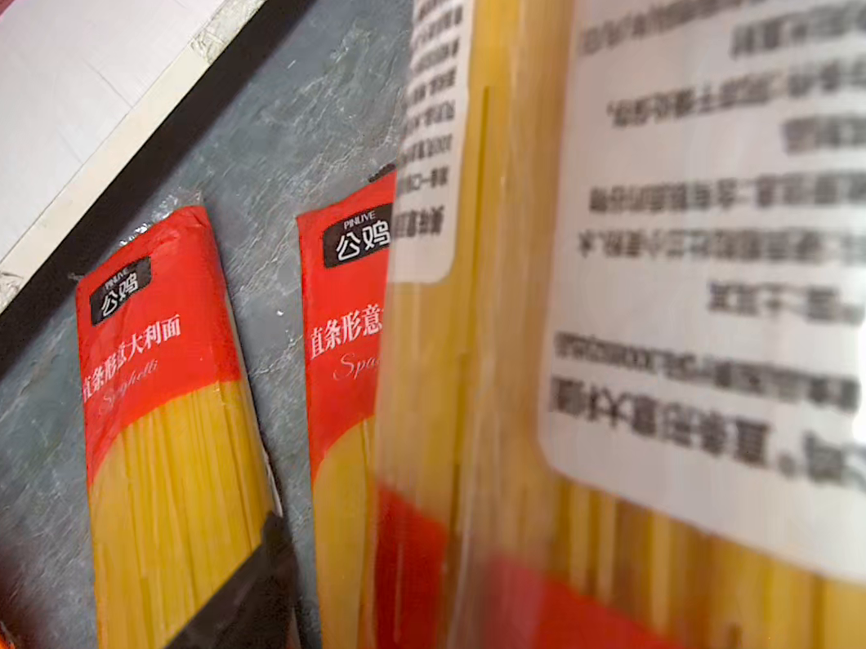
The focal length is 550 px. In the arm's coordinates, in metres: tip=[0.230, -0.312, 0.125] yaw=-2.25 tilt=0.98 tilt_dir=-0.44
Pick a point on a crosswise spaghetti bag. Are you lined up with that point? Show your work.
Crosswise spaghetti bag: pixel (661, 397)
Going straight down, the gripper lands at: (598, 555)
Error right in the picture ≈ 0.033 m
Error up in the picture ≈ 0.015 m
Picture right, in the arm's axes = (cos(yaw), sin(yaw)) = (cos(-2.25), sin(-2.25)) = (-0.628, -0.778)
Picture up, in the arm's axes = (-sin(yaw), cos(yaw)) = (0.778, -0.628)
Move = error right · picture right + error up · picture up = 0.033 · (-0.628, -0.778) + 0.015 · (0.778, -0.628) = (-0.009, -0.035) m
New position = tip + move = (0.230, -0.312) + (-0.009, -0.035) = (0.221, -0.347) m
Length of the move = √((-0.009)² + (-0.035)²) = 0.036 m
Lined up (within 0.02 m)? 0.036 ≥ 0.02, so no
